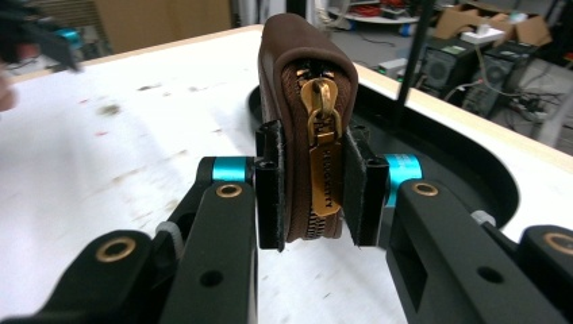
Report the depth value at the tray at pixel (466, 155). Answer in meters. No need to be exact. 0.29 meters.
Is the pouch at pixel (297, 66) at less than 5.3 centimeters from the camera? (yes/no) No.
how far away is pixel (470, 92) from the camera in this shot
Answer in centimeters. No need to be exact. 147 centimeters.
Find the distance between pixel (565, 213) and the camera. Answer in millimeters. 254 millimeters.
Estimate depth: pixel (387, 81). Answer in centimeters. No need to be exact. 49 centimeters.
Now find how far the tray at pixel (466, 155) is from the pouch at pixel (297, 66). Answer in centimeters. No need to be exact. 26 centimeters.
